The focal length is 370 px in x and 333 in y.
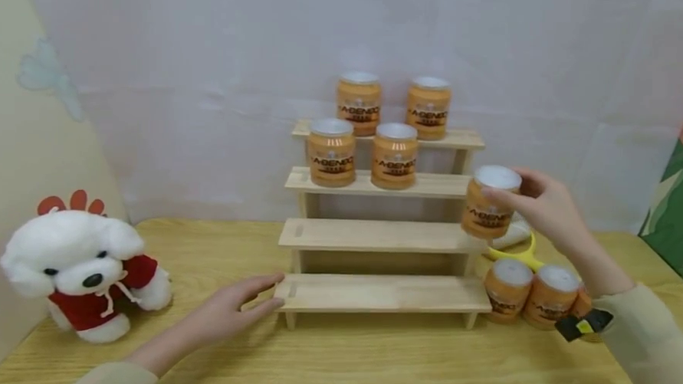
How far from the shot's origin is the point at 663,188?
64.1 cm

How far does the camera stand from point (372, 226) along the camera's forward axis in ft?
1.824

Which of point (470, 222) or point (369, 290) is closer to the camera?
point (470, 222)

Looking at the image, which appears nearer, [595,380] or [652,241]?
[595,380]

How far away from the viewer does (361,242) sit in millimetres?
536

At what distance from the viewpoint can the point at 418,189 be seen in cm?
55.6

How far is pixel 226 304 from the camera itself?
0.472 meters

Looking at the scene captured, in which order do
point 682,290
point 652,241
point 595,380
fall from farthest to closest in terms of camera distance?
point 652,241, point 682,290, point 595,380

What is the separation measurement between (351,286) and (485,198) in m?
0.237

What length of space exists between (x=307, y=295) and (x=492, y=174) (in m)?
0.300

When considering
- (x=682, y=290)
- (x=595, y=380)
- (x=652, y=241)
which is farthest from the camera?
(x=652, y=241)

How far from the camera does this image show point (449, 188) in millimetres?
547

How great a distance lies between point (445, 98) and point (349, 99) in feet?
0.458

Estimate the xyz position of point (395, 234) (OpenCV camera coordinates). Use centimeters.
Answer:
(7.7, 6.8, 54.1)

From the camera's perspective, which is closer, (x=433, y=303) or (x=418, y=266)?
(x=433, y=303)

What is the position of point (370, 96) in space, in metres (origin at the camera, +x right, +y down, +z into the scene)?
(0.042, -0.151, 0.542)

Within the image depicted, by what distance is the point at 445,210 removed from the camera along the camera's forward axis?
72.4cm

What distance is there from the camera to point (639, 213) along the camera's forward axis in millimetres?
681

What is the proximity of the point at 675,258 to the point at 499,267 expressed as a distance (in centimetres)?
39.9

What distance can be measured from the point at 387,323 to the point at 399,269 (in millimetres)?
131

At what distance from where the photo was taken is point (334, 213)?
73.8 cm

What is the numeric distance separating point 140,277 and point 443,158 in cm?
49.4

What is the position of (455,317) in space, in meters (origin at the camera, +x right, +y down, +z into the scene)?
(0.171, 0.211, 0.543)
